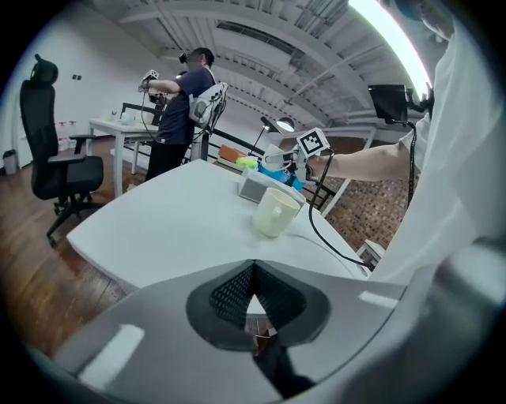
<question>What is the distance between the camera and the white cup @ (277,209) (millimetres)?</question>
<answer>Approximately 228 mm.</answer>
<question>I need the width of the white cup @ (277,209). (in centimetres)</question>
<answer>I'd put it at 7.4 cm.</answer>
